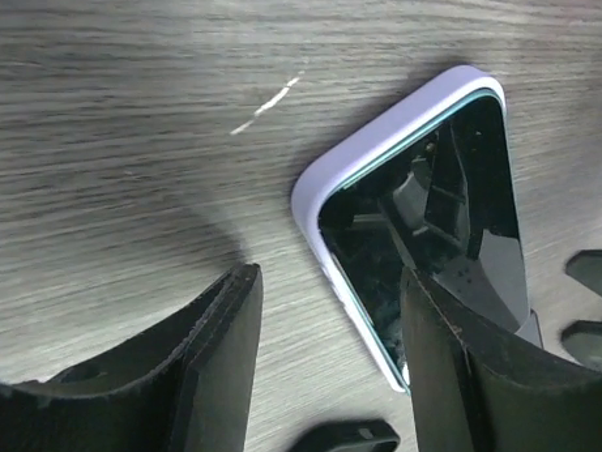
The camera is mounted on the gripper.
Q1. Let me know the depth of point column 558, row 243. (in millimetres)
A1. 275 mm.

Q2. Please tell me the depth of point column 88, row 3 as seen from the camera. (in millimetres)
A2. 95 mm.

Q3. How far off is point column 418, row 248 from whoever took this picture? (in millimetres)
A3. 171 mm.

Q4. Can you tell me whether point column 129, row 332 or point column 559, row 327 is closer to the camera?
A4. Point column 129, row 332.

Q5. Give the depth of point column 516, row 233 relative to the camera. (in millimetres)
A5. 196 mm.

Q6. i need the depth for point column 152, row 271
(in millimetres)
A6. 138 mm.

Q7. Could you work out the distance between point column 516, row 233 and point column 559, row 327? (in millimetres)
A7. 212 mm.

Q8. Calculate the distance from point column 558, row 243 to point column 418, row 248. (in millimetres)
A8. 147 mm.

